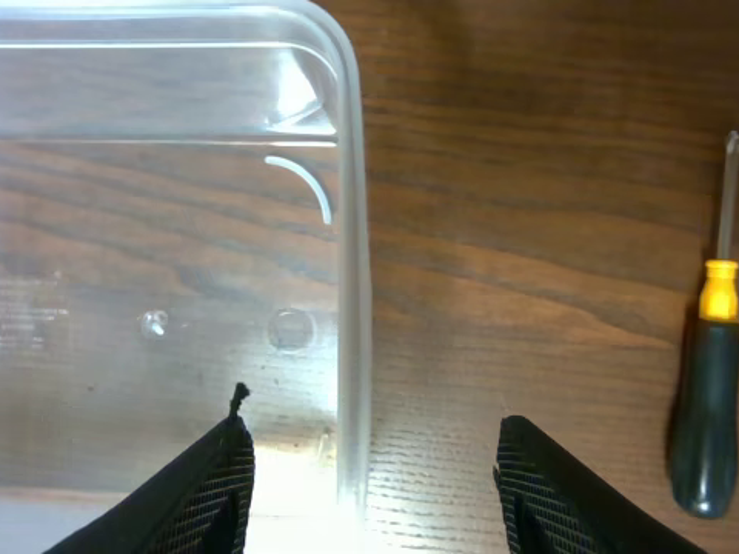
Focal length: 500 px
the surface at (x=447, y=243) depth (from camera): 21 centimetres.
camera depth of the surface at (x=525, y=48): 20 centimetres.
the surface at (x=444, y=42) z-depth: 21 centimetres.
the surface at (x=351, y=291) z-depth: 21 centimetres.
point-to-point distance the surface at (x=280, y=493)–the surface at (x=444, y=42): 20 centimetres.
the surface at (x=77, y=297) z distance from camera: 22 centimetres.
